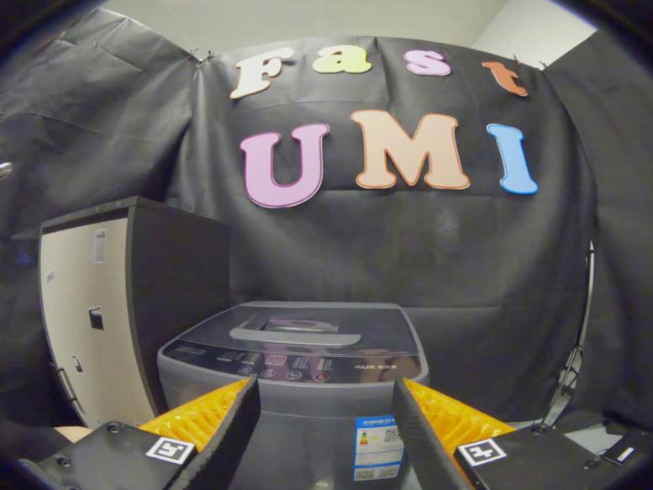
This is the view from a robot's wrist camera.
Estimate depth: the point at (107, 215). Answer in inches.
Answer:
around 10.8 in
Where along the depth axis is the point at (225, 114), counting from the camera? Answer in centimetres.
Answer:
around 88.4 cm
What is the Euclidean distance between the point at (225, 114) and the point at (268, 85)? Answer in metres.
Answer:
around 0.202 m
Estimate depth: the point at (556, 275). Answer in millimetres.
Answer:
around 647 mm
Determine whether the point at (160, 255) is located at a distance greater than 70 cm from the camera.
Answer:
no
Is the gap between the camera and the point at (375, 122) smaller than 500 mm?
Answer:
no
